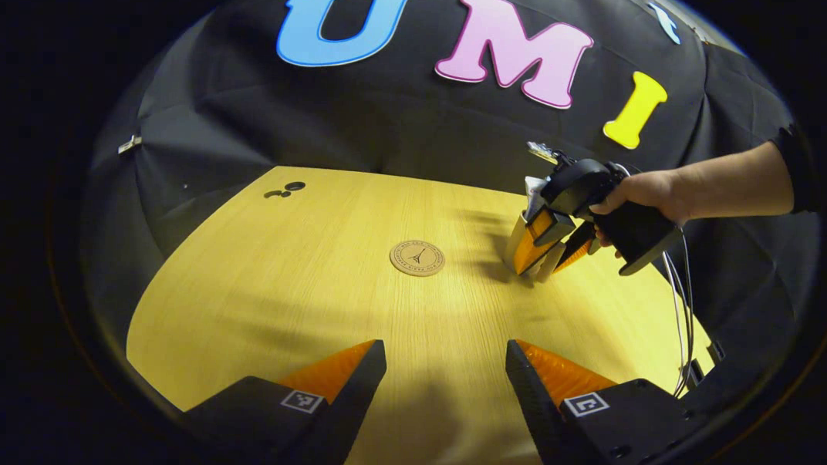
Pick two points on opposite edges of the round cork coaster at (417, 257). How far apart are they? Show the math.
Actual size ≈ 8.9 cm
Edges: (389, 258), (444, 258)
Size in pixels = 444 - 389 = 55 px
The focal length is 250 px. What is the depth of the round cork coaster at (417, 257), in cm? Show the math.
Depth = focal length * actual size / size in pixels = 250 * 8.9 / 55 = 40.5 cm
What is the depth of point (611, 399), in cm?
6.0
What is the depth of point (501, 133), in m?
0.548
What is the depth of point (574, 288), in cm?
40.3
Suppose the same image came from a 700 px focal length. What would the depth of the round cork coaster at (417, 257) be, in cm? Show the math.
Depth = focal length * actual size / size in pixels = 700 * 8.9 / 55 = 113.3 cm
